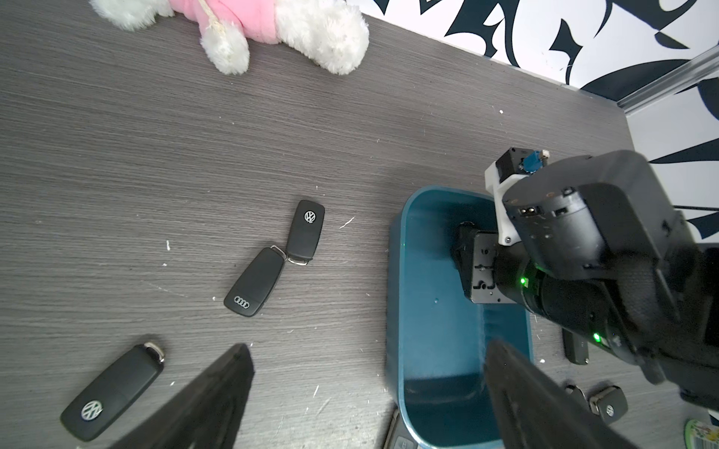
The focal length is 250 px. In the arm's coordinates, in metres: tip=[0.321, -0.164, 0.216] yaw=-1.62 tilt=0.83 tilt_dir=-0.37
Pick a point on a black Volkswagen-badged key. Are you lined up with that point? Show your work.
Black Volkswagen-badged key: pixel (305, 229)
Where the gripper would land if it went straight down: (304, 322)
Gap right in the image ≈ -0.008 m
Gap up in the image ≈ 0.094 m
Image right, in the arm's axes = (cos(yaw), sin(yaw)) = (cos(-1.62), sin(-1.62)) = (-0.049, -0.999)
Image up, in the arm's axes = (-sin(yaw), cos(yaw)) = (0.999, -0.049)
Move = gap right × image right + gap up × image up = -0.008 × (-0.049, -0.999) + 0.094 × (0.999, -0.049) = (0.094, 0.003) m
New position = tip + move = (0.321, -0.164) + (0.094, 0.003) = (0.415, -0.161) m
Length of the move = √(0.094² + 0.003²) = 0.094 m
Lined up (within 0.02 m)? 0.094 ≥ 0.02, so no
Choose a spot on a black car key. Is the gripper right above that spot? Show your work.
Black car key: pixel (111, 393)
Where the gripper would land if it went straight down: (304, 322)
Gap right in the image ≈ -0.154 m
Gap up in the image ≈ -0.047 m
Image right, in the arm's axes = (cos(yaw), sin(yaw)) = (cos(-1.62), sin(-1.62)) = (-0.049, -0.999)
Image up, in the arm's axes = (-sin(yaw), cos(yaw)) = (0.999, -0.049)
Move = gap right × image right + gap up × image up = -0.154 × (-0.049, -0.999) + (-0.047) × (0.999, -0.049) = (-0.039, 0.156) m
New position = tip + move = (0.321, -0.164) + (-0.039, 0.156) = (0.282, -0.008) m
Length of the move = √((-0.039)² + 0.156²) = 0.161 m
Lined up (within 0.02 m)? 0.161 ≥ 0.02, so no
